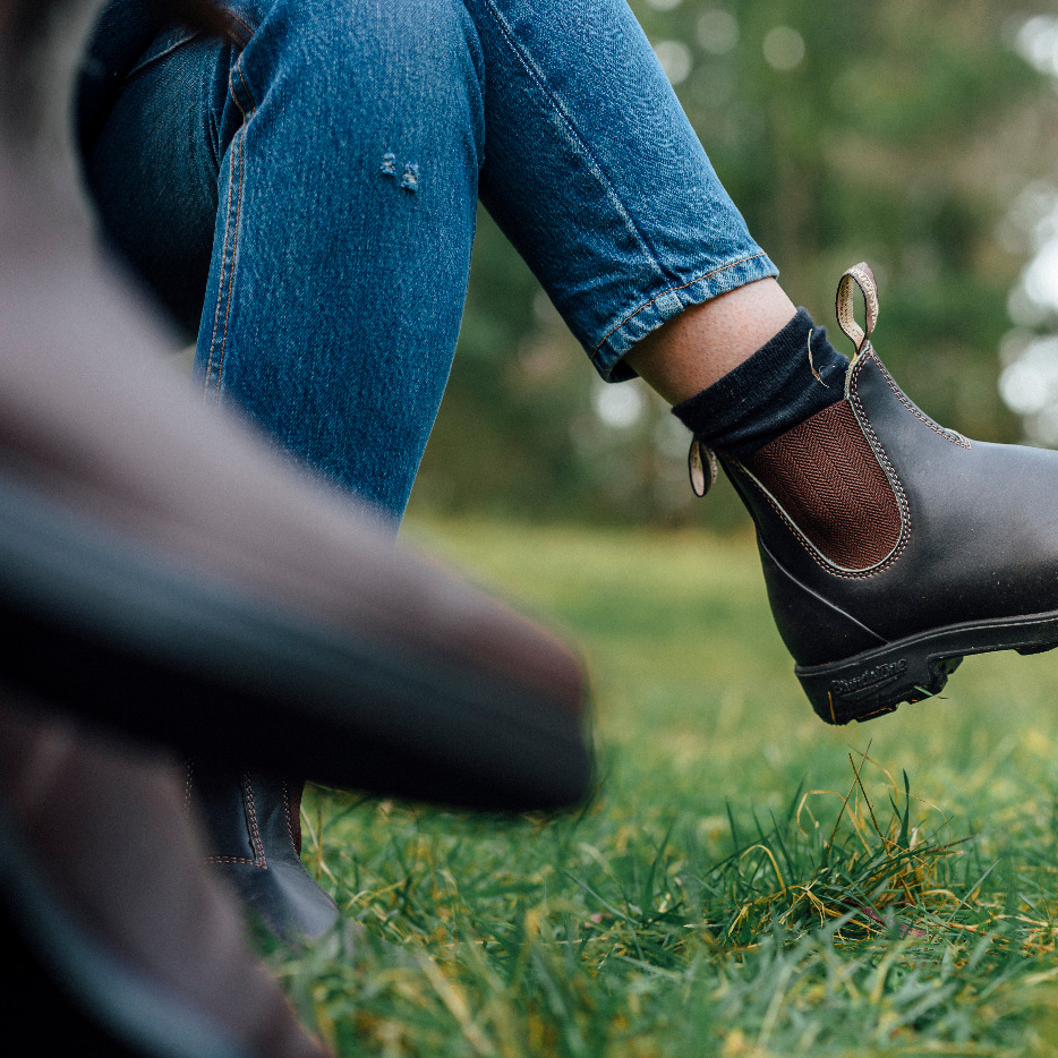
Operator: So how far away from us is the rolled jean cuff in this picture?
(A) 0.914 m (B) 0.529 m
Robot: A
